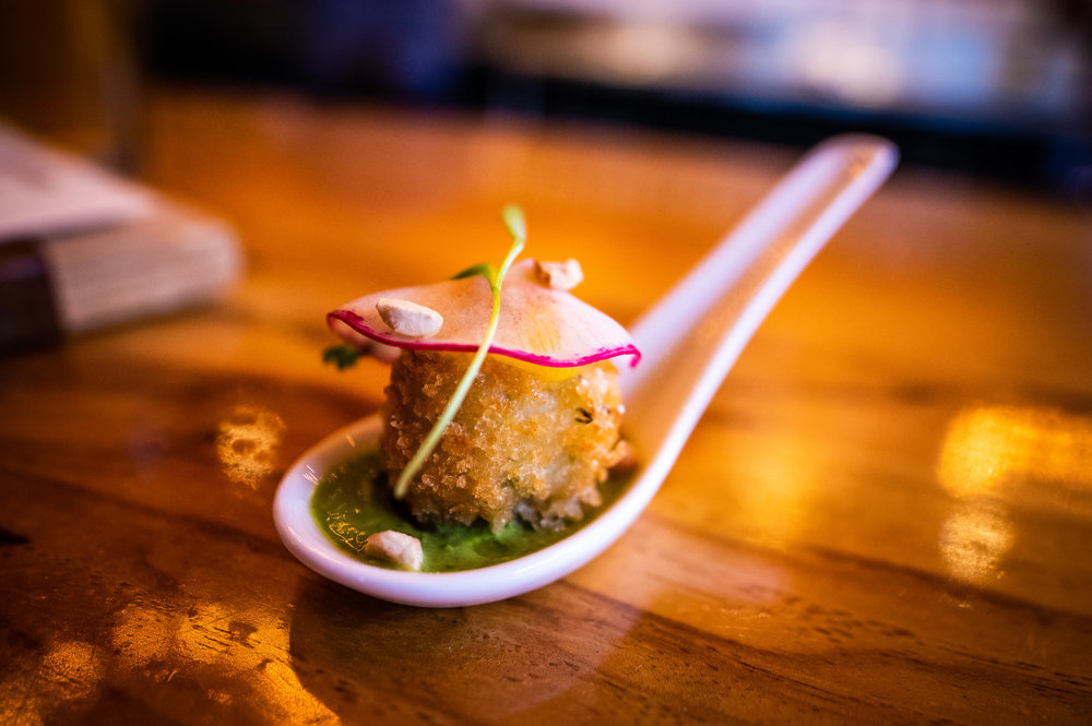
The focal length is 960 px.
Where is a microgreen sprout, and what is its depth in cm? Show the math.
Location: (482, 350)
Opposite edges: (401, 497), (521, 211)
Span in the image = sqrt((521 - 401)^2 + (497 - 211)^2) = 310 px
Actual span ≈ 3.5 cm
Distance from the camera = focal length * actual span / span in the image = 960 * 3.5 / 310 = 10.8 cm
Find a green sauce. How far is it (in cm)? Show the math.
Location: (442, 547)
Opposite edges: (311, 506), (593, 519)
Span in the image = sqrt((593 - 311)^2 + (519 - 506)^2) = 282 px
Actual span ≈ 3.4 cm
Distance from the camera = focal length * actual span / span in the image = 960 * 3.4 / 282 = 11.6 cm
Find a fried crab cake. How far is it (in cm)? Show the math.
Location: (505, 439)
Opposite edges: (384, 430), (625, 448)
Span in the image = sqrt((625 - 384)^2 + (448 - 430)^2) = 242 px
Actual span ≈ 2.9 cm
Distance from the camera = focal length * actual span / span in the image = 960 * 2.9 / 242 = 11.5 cm
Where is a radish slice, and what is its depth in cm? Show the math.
Location: (517, 330)
Opposite edges: (327, 314), (628, 334)
Span in the image = sqrt((628 - 327)^2 + (334 - 314)^2) = 302 px
Actual span ≈ 3.6 cm
Distance from the camera = focal length * actual span / span in the image = 960 * 3.6 / 302 = 11.4 cm
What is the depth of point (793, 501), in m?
0.140
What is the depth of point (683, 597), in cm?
11.6
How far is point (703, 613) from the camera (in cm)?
11.4
